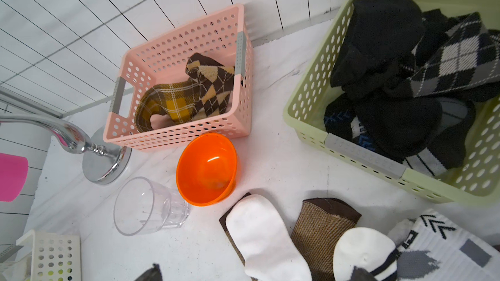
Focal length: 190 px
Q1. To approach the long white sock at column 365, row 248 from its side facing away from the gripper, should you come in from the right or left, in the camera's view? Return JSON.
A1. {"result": "right"}

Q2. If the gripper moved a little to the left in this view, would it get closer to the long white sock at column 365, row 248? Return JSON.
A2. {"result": "no"}

